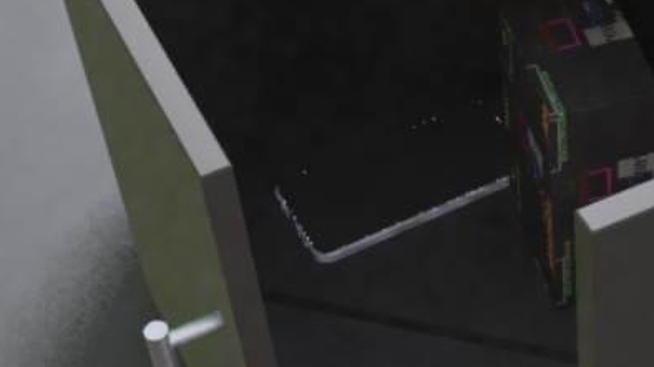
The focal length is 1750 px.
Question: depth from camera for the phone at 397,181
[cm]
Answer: 110.6 cm

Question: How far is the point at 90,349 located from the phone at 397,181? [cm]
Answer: 21.5 cm

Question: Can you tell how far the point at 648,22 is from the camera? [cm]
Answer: 109.5 cm

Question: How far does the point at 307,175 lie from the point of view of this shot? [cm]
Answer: 111.9 cm

